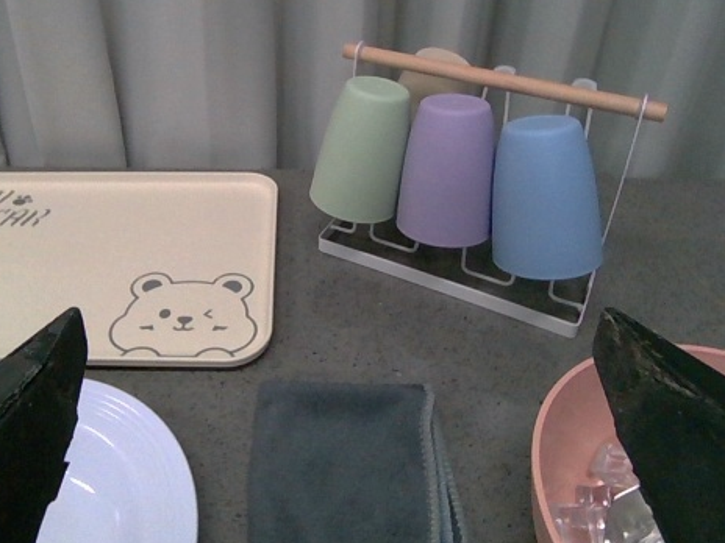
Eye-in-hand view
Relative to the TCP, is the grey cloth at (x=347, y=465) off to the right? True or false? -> true
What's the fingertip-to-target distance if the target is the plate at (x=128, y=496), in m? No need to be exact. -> 0.31 metres
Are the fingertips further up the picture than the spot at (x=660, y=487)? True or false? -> true
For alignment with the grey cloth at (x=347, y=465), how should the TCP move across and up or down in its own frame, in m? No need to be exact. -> 0.03 metres to the right and 0.26 metres down
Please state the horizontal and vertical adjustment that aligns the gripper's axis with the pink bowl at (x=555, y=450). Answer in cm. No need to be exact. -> 14 centimetres to the right and 21 centimetres down
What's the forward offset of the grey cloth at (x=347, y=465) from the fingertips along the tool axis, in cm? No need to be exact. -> 16 centimetres
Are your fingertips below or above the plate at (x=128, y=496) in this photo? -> above
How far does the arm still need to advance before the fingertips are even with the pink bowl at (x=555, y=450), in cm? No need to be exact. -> 13 centimetres
